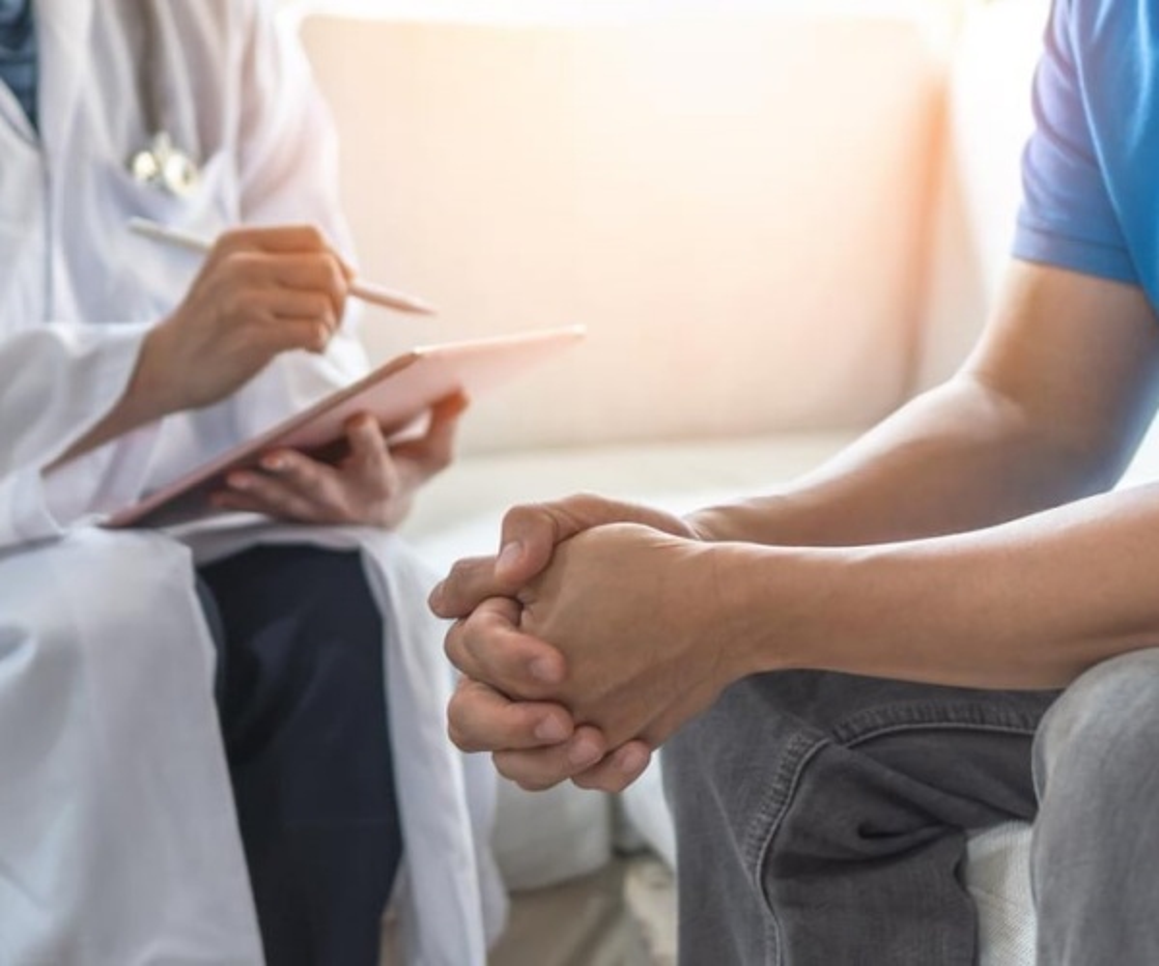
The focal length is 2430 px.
From the image, estimate how long the white pen seen at (354, 284) really is. I need it in mm.
roughly 156 mm
I'd like to know the distance between the tablet computer seen at (360, 397) and the white pen seen at (354, 284). I need it in mm.
roughly 117 mm
Tell me the distance from the viewpoint to the tablet computer seen at (360, 397). I need it in mm.
roughly 1107 mm
Can u tell how long the tablet computer seen at (360, 397) is
I need it in mm.
roughly 240 mm
